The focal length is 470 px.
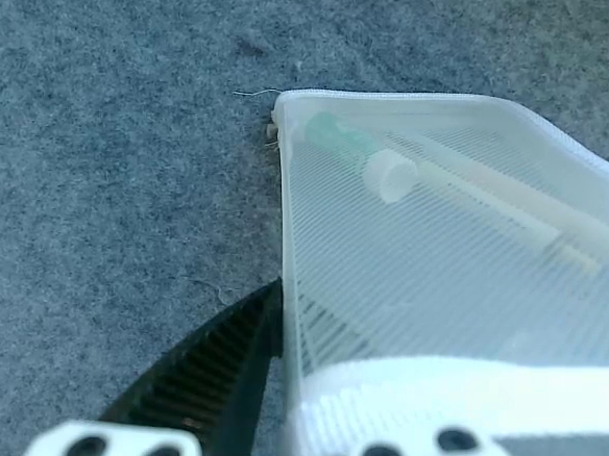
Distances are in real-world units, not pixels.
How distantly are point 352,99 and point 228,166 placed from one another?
7.6 centimetres

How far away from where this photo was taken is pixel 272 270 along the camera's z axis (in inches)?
10.17

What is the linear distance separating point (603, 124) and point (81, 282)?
11.78 inches

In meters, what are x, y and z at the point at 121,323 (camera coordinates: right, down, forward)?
(-0.099, 0.052, 0.254)

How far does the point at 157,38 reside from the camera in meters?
0.258

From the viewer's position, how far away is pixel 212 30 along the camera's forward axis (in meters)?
0.259

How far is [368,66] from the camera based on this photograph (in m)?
0.261

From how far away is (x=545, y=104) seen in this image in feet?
0.863

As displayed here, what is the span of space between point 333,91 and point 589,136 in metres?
0.144

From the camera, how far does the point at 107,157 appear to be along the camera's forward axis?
256 millimetres

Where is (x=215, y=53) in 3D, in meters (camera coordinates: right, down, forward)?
(-0.049, -0.096, 0.258)

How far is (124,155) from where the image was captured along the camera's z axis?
0.840 feet

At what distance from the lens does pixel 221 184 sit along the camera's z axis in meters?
0.258

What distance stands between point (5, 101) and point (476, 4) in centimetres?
26.3

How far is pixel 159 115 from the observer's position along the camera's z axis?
25.7 cm

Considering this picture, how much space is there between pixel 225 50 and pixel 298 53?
0.040 metres

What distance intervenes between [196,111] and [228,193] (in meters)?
0.048

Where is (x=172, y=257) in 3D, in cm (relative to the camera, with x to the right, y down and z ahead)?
(-7.2, 1.6, 25.6)
